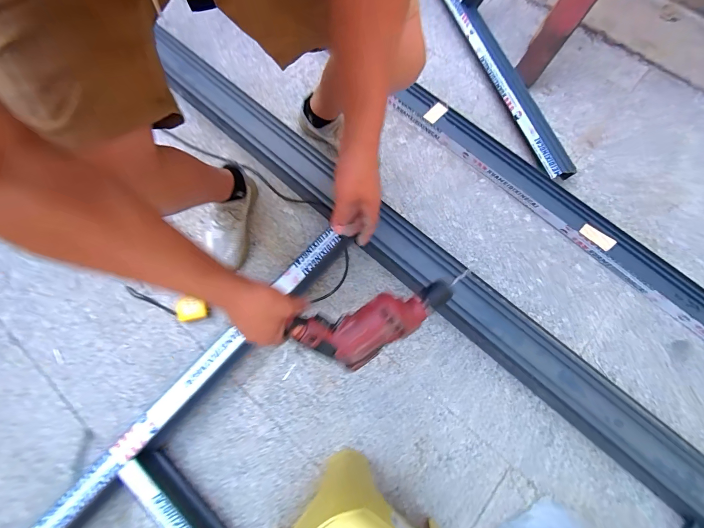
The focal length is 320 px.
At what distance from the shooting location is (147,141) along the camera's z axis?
0.484m

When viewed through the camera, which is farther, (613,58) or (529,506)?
(613,58)

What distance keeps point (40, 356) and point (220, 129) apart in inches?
30.74

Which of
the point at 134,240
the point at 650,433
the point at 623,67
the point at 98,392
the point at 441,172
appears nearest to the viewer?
the point at 134,240

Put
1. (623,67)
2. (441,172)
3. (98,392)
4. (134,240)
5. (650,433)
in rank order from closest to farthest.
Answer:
(134,240) → (650,433) → (98,392) → (441,172) → (623,67)

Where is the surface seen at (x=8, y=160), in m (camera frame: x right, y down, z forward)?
(-0.278, -0.084, 0.261)

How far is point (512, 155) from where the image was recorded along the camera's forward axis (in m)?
0.985

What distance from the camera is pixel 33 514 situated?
73.9 cm

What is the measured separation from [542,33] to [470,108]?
31.4 centimetres

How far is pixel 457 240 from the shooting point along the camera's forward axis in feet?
2.979

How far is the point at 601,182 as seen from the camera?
97.2 cm

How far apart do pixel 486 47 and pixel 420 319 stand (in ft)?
3.263

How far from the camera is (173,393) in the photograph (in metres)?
0.721

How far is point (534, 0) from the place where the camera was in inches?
46.81

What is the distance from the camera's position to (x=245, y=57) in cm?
112.0

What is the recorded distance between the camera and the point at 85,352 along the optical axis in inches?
32.38

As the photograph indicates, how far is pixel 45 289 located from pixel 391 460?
3.313 feet

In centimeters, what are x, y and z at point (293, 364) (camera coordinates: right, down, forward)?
(-14.8, 25.4, 81.7)

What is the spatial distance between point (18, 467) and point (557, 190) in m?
1.540

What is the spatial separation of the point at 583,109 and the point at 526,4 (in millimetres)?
485

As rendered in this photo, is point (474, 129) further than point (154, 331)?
Yes

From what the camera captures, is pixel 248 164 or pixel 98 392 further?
pixel 248 164

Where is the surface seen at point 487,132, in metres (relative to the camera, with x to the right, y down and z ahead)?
(0.426, -0.413, 1.017)
